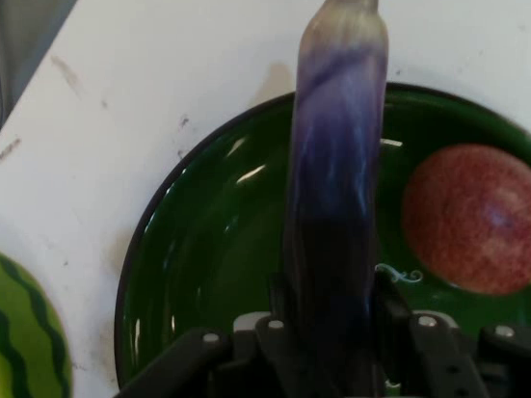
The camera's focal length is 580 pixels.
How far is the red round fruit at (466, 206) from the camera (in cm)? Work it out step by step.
Real size ≈ 6.1 cm
Edges: (466, 145), (466, 288)
Apparent size = 288 − 145 = 143 px
Distance = focal length × real size ÷ apparent size = 580 × 6.1 ÷ 143 = 24.7 cm
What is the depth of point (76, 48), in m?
0.330
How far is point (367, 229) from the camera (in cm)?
16.3
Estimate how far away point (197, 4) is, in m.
0.325
